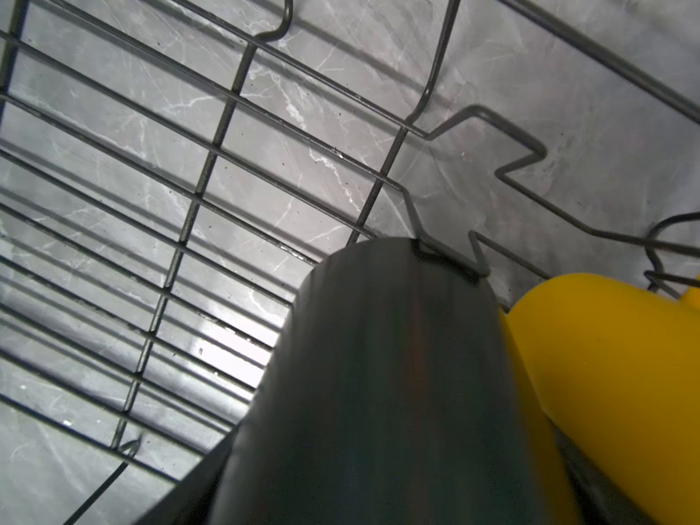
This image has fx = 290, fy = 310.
What's the distance to the spot at <602, 194> from the camera position? Round it. Use a full sentence.

Along the camera's viewing axis, the spot at <602, 194> is 0.14 m out.

What is the depth value of the spot at <287, 113>? Round it. Use a full sentence.

The distance from the camera to the spot at <287, 113> comes out to 0.16 m.

Depth reading at the spot at <175, 139>? Round it. Use a full sentence.

Along the camera's viewing axis, the spot at <175, 139> is 0.17 m out.

is the spot at <498, 212> closer than 0.4 m to the camera
True or false?

true

How far does the camera sit from the spot at <337, 107>? Round it. Use a full sentence.

Looking through the camera, the spot at <337, 107> is about 0.16 m away.

Find the depth of the spot at <636, 369>. Round it. Use a full sentence.

From where the picture was taken, the spot at <636, 369> is about 0.07 m away.

how far the spot at <463, 82> from the spot at <287, 113>
Round it. Use a full sentence.

The spot at <287, 113> lies at a distance from the spot at <463, 82> of about 0.09 m.

Please verify whether the lens is less than 0.35 m from the spot at <463, 82>. True or false?

true

